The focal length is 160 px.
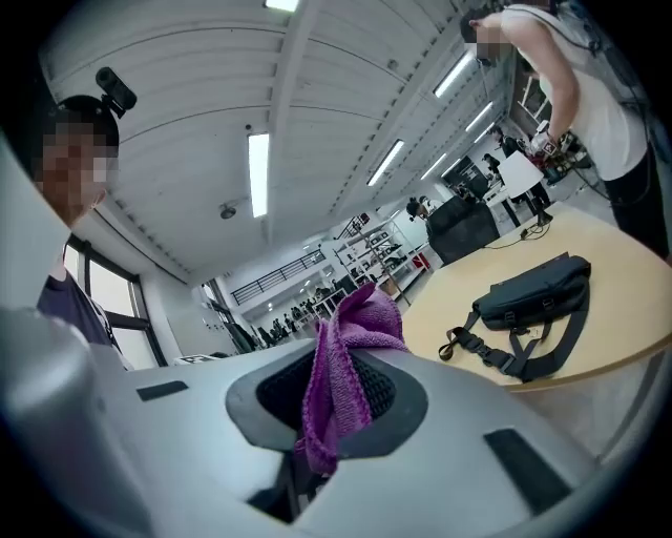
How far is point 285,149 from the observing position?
1817mm

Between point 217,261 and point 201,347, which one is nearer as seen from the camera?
point 201,347

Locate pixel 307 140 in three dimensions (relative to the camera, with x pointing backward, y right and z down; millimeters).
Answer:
(-1863, -354, -1732)

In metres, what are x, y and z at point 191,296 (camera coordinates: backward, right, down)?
(-2.547, -2.839, 0.646)

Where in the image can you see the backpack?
(530, 295)

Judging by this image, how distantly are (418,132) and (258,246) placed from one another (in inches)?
182.38

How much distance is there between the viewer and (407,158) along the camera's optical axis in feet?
12.075

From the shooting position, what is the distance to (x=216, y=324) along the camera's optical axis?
1976 millimetres

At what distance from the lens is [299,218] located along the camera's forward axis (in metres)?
3.592

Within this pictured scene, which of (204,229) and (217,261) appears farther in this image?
(217,261)

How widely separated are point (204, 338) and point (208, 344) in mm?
79

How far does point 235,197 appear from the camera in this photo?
2006 millimetres

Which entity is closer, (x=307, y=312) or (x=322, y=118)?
(x=322, y=118)

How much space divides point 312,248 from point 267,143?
10.606 feet

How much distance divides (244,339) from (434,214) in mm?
3746

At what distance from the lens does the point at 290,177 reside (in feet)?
7.686

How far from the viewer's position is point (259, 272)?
13.236 feet

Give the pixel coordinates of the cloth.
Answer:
(341, 369)

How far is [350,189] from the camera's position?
11.293 feet
